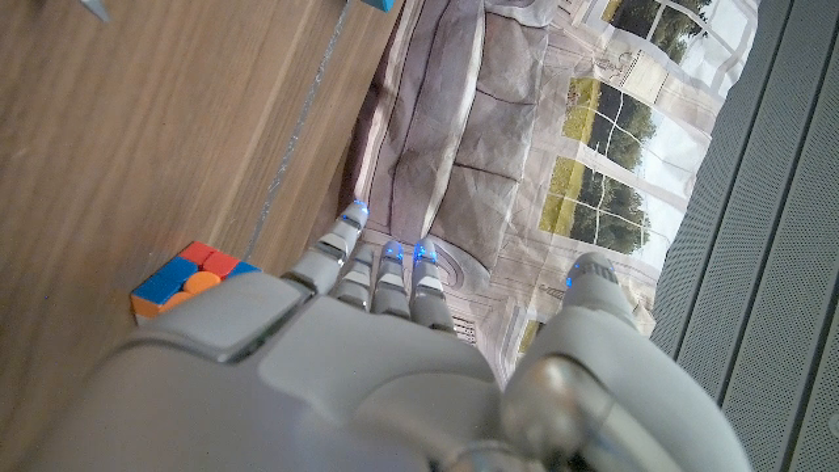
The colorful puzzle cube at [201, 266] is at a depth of 0.21 m.
